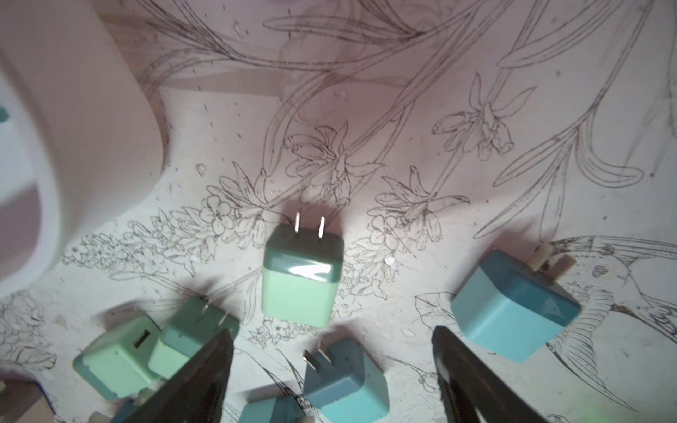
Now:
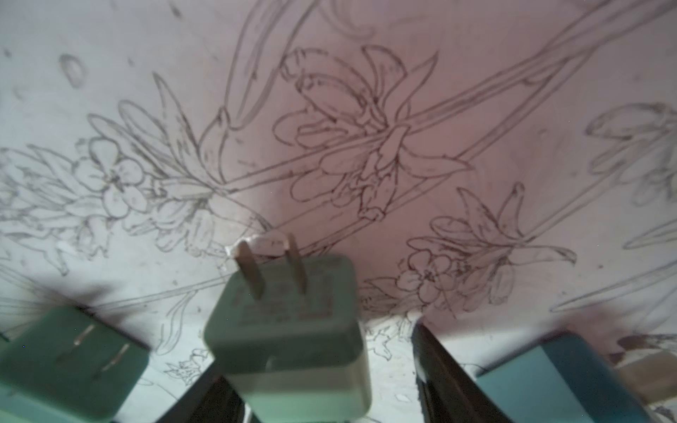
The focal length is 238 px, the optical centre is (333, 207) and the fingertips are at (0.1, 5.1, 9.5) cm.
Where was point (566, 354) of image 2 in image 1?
[490, 263]
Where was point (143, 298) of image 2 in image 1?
[233, 283]
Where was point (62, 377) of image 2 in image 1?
[201, 329]
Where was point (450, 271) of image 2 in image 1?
[398, 225]
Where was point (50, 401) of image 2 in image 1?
[198, 341]
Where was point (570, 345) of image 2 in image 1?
[492, 257]
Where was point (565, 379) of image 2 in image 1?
[489, 278]
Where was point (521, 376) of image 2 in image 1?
[470, 287]
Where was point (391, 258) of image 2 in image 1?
[361, 224]
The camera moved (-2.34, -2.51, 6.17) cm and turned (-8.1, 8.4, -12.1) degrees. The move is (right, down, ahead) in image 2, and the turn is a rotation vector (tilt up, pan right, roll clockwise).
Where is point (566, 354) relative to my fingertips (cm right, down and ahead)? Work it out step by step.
Match in image 1: (490, 263)
Lens distortion: small
Without the rotation = (490, 263) rotated by (8.1, -8.4, 12.1) degrees = (431, 251)
Shift in x = 431 - 566 = -135 px
Pixels from centre = 431 - 333 = 98 px
Depth = (focal length · move right - pixels from centre · move ahead) / shift = (238 · (-2.34) - 98 · 6.17) / (-135) = (-556.92 - 604.66) / (-135) = -1161.58 / (-135) = 8.6 cm
Right of the camera ≈ 8.5 cm
Down from the camera ≈ 4.9 cm
From the fingertips = (right, down, depth) - fingertips = (8.5, 4.9, 8.6) - (0.1, 5.1, 9.5) = (8.4, -0.2, -0.9) cm
Is that point where the fingertips would close? no
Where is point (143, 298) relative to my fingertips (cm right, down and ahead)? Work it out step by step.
Match in image 1: (233, 283)
Lens distortion: small
Without the rotation = (233, 283) rotated by (8.1, -8.4, 12.1) degrees = (182, 225)
Shift in y = 225 - 298 = -73 px
Pixels from centre = 225 - 207 = 18 px
Depth = (focal length · move down - pixels from centre · move ahead) / shift = (238 · (-2.51) - 18 · 6.17) / (-73) = (-597.38 - 111.06) / (-73) = -708.44 / (-73) = 9.7 cm
Right of the camera ≈ -7.8 cm
Down from the camera ≈ 3.5 cm
From the fingertips = (right, down, depth) - fingertips = (-7.8, 3.5, 9.7) - (0.1, 5.1, 9.5) = (-7.9, -1.6, 0.2) cm
Is that point where the fingertips would close? no
